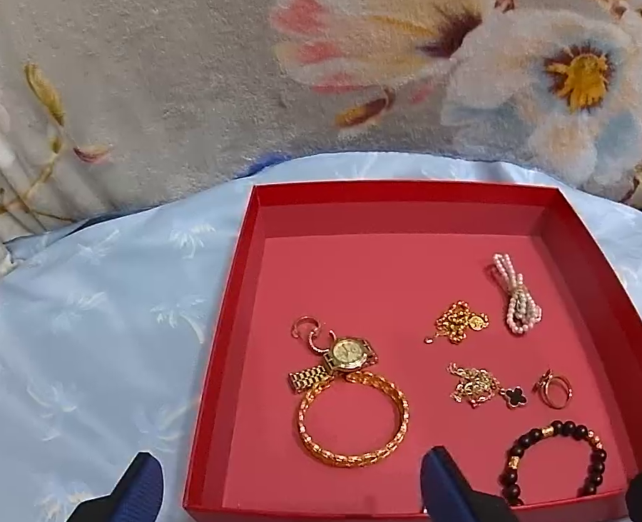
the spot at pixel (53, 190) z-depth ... 403 millimetres
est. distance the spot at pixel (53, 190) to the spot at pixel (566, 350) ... 486 millimetres
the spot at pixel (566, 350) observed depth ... 250 millimetres
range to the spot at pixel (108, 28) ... 303 millimetres
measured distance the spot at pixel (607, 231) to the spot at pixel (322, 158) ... 264 millimetres
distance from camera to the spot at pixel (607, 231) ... 334 millimetres
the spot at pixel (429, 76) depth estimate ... 337 millimetres
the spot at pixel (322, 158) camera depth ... 381 millimetres
